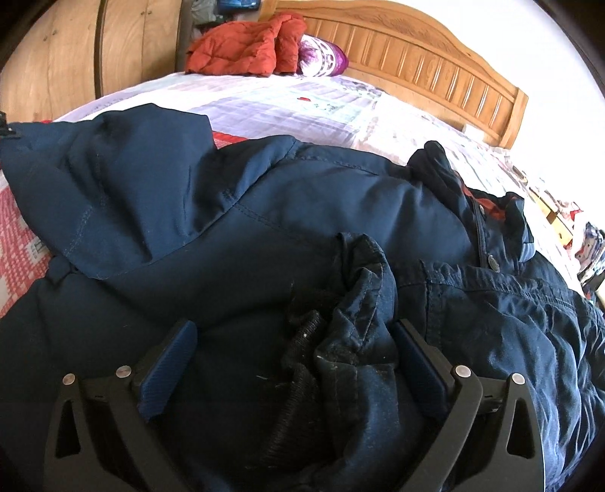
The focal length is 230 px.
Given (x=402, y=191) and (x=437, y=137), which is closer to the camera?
(x=402, y=191)

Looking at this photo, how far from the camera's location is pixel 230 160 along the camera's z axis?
0.160m

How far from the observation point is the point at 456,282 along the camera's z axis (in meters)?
0.113

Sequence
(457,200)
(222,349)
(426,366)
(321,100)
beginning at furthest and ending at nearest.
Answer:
(321,100) > (457,200) > (222,349) > (426,366)

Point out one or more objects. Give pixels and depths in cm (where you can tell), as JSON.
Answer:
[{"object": "orange padded jacket", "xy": [242, 49]}, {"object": "large navy blue jacket", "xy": [321, 211], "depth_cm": 14.4}, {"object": "purple pillow", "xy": [324, 56], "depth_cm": 84.9}, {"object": "wooden headboard", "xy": [427, 64]}, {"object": "red checked blanket", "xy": [19, 226]}]

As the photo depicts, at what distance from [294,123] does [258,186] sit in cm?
25.1

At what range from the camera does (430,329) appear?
10.0 cm

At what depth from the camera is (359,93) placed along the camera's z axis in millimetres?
856

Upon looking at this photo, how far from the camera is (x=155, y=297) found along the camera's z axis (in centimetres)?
10.1

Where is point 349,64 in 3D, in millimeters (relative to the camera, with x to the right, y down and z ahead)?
(345, -1258, 1114)

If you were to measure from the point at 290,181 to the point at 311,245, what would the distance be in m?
0.056

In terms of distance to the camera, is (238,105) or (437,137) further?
(437,137)

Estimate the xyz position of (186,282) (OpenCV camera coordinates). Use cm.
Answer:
(-5.6, 1.3, 10.9)

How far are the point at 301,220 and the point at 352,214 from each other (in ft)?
0.110

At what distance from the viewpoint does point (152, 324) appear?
0.095 meters

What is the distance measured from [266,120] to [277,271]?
316 millimetres

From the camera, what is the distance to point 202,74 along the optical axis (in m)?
0.721

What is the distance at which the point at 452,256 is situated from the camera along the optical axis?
0.138 m
